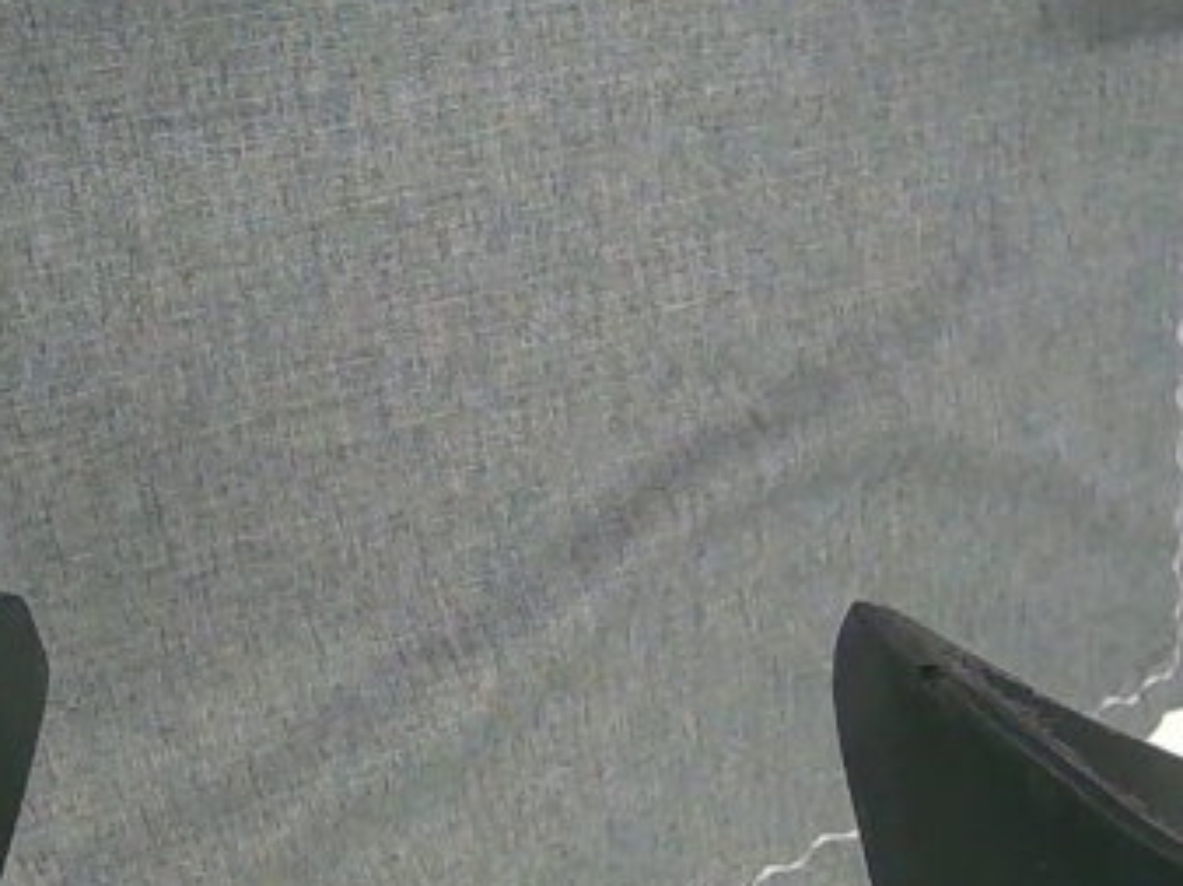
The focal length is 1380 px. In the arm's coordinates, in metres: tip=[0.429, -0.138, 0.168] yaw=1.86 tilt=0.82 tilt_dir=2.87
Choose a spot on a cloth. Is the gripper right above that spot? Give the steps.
Cloth: pixel (446, 176)
Spot straight below the gripper: (93, 406)
Error right in the picture ≈ 0.081 m
Error up in the picture ≈ 0.046 m
Picture right, in the arm's axes = (cos(yaw), sin(yaw)) = (cos(1.86), sin(1.86)) = (-0.285, 0.958)
Picture up, in the arm's axes = (-sin(yaw), cos(yaw)) = (-0.958, -0.285)
Move = error right × picture right + error up × picture up = 0.081 × (-0.285, 0.958) + 0.046 × (-0.958, -0.285) = (-0.067, 0.064) m
Goal = tip + move = (0.429, -0.138) + (-0.067, 0.064) = (0.362, -0.074) m
Distance to move = √((-0.067)² + 0.064²) = 0.093 m
Lined up (within 0.02 m)? 0.093 ≥ 0.02, so no
